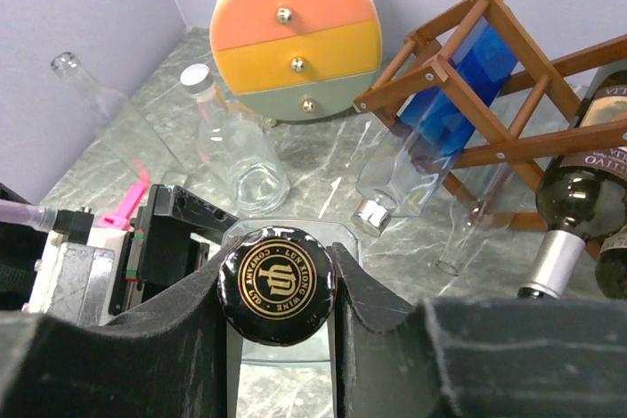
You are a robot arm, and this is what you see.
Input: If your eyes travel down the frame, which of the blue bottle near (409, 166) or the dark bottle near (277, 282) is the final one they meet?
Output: The dark bottle
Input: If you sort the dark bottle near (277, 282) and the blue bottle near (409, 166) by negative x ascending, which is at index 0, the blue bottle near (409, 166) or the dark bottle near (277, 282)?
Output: The blue bottle
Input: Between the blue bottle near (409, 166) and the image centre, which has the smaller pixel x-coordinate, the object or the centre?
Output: The centre
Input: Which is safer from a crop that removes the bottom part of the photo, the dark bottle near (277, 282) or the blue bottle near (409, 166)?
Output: The blue bottle
